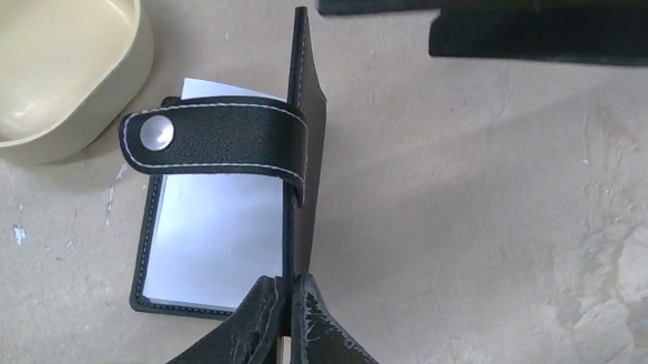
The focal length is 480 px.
How far off is the black card holder at (240, 134) from the hand's fingertips? Give it in centimeters. No need to be exact. Return JSON.
Answer:
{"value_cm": 5}
